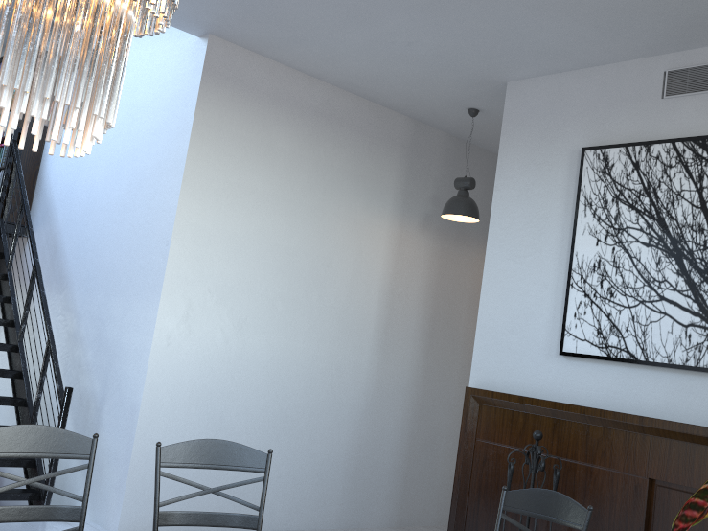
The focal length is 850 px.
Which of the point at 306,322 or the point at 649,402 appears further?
the point at 306,322

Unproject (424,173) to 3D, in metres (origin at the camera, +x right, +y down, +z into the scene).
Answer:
(0.60, -0.77, 7.12)

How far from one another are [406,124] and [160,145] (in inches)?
82.5

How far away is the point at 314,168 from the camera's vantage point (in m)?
6.35

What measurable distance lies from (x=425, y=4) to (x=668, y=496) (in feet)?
9.70

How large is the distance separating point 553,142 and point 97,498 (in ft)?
12.4

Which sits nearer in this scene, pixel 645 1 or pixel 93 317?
pixel 645 1

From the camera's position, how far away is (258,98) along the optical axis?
600 cm

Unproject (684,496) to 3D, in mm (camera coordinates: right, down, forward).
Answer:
(1700, 1183, 4409)

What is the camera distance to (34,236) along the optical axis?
6.65 m

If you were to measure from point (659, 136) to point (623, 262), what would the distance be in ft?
2.48

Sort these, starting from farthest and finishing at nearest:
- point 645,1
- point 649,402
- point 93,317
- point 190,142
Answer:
point 93,317 > point 190,142 > point 649,402 > point 645,1

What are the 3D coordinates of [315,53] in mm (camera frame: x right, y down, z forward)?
(-265, -1463, 5792)

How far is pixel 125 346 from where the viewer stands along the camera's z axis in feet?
18.9

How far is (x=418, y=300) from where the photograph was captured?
23.3 feet

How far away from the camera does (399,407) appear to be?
6.98 metres

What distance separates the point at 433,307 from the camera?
7226 mm

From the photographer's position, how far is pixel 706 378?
4.41 metres

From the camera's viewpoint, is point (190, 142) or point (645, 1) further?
point (190, 142)

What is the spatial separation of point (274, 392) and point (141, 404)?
1039 millimetres

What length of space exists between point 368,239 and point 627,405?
263 cm

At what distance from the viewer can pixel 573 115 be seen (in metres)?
5.33

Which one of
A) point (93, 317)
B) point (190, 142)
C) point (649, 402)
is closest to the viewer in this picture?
point (649, 402)
